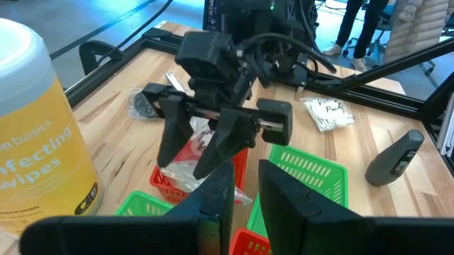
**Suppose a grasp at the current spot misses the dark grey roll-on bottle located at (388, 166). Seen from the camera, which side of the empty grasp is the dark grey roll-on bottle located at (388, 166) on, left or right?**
Right

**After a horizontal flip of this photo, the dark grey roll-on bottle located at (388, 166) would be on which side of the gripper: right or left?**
Left

